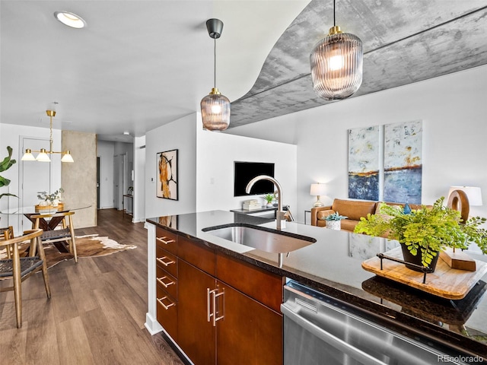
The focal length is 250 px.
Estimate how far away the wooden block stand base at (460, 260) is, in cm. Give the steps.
Endpoints: (439, 257), (475, 262)
Real size: about 12.1 cm
Apparent size = sqrt((475 - 439)^2 + (262 - 257)^2) = 36 px
Depth = focal length * real size / apparent size = 250 * 12.1 / 36 = 84.0 cm
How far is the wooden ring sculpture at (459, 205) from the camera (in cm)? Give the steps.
Endpoints: (461, 189), (461, 221)
Real size: about 10.8 cm
Apparent size = 221 - 189 = 32 px
Depth = focal length * real size / apparent size = 250 * 10.8 / 32 = 84.4 cm
